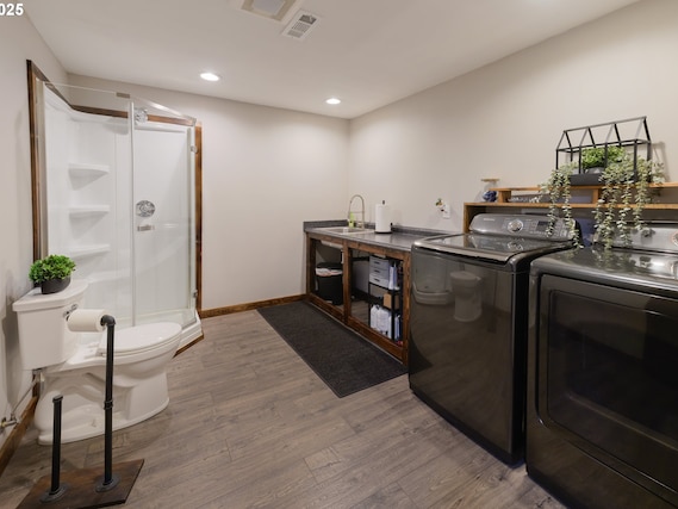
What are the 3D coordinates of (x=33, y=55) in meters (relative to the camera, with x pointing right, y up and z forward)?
(-1.92, 1.26, 2.21)

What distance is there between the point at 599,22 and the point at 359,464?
2796mm

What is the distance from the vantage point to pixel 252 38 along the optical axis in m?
2.30

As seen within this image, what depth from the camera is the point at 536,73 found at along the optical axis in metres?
2.27

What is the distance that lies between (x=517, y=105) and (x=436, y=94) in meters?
0.88

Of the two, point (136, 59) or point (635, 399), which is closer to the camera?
point (635, 399)

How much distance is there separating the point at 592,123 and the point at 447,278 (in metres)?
1.30

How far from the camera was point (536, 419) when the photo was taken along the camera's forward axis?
152 cm

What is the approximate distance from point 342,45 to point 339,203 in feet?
7.39

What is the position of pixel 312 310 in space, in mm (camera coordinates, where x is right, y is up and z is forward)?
(-298, -650, 3946)

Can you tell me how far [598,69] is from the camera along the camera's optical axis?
195 centimetres

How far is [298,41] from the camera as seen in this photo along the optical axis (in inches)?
91.2

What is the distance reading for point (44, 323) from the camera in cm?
176

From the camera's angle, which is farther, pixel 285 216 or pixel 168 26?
pixel 285 216

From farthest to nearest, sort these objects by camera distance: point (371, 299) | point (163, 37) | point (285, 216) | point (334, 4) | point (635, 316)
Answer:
point (285, 216), point (371, 299), point (163, 37), point (334, 4), point (635, 316)

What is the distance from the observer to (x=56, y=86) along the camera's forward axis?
2550 millimetres

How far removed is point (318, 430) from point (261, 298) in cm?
236

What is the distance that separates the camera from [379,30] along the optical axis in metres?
2.14

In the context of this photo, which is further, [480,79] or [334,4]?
[480,79]

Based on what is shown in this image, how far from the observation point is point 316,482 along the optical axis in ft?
5.13

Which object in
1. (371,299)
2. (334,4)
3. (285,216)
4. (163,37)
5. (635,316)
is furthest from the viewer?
(285,216)

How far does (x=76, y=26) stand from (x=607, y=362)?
3427 mm

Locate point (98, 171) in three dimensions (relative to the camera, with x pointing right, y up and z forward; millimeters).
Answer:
(-2040, 709, 2956)
